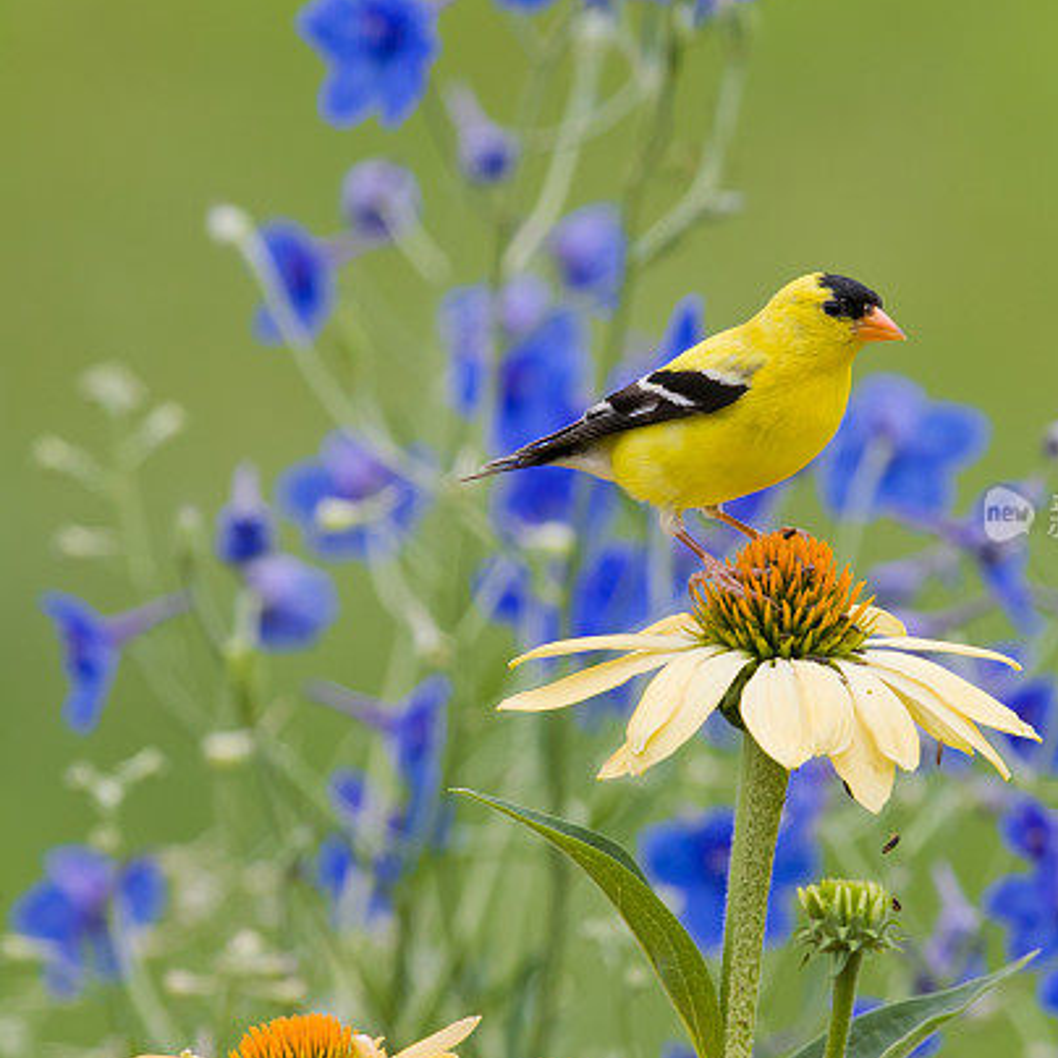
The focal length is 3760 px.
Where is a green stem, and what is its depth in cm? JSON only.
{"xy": [739, 1009], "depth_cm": 91.3}
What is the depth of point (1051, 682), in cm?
144.5
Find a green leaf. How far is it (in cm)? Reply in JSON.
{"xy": [640, 923], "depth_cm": 92.2}
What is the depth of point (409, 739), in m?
1.61
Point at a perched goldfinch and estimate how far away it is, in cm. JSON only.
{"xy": [724, 404], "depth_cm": 108.0}
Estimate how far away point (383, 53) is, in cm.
152.9
